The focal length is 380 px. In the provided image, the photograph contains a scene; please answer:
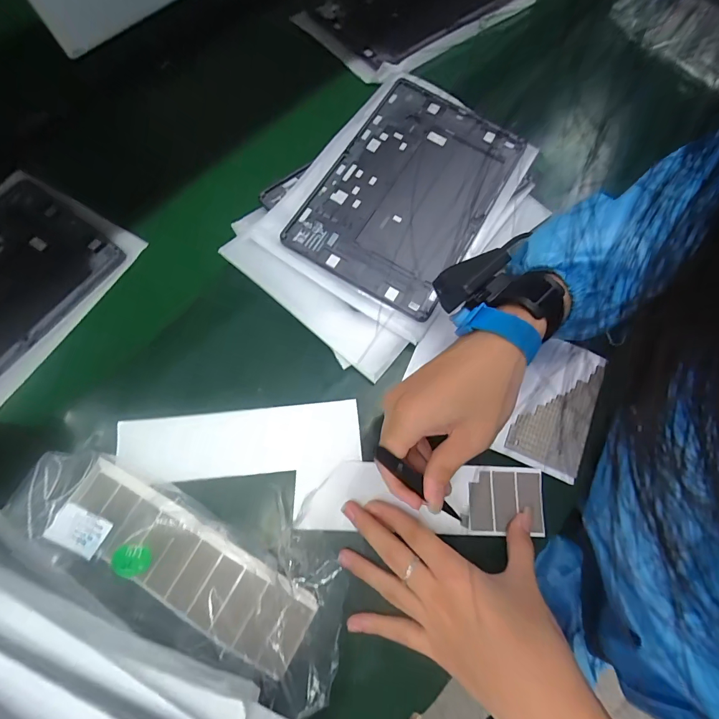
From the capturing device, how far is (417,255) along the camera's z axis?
1.231 feet

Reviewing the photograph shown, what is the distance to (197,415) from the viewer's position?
0.344m

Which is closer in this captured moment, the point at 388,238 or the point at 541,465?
the point at 541,465

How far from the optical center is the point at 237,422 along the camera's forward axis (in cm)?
34.2

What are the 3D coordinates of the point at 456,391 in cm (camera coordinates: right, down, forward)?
(6.5, 2.1, 25.1)

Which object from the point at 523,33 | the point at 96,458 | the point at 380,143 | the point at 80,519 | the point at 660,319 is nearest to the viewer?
the point at 80,519

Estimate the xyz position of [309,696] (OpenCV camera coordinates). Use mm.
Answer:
(-31, 208, 232)

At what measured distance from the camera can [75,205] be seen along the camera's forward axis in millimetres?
406

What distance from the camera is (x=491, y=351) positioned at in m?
0.260

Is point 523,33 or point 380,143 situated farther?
point 523,33

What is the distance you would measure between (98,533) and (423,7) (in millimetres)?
601

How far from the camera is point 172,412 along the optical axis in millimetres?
343

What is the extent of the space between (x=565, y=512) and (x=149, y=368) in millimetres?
400

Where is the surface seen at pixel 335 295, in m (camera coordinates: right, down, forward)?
(-0.023, -0.061, 0.358)

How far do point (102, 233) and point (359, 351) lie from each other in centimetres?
31.2

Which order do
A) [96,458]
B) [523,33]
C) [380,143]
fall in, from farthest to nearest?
1. [523,33]
2. [380,143]
3. [96,458]

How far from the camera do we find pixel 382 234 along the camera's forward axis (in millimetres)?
378

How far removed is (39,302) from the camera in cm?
38.5

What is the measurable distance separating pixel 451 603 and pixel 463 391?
0.150 m

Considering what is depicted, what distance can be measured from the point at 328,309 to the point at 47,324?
0.273 m

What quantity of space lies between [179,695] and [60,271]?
400 mm

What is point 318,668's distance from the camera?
0.243 m

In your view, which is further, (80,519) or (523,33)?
(523,33)
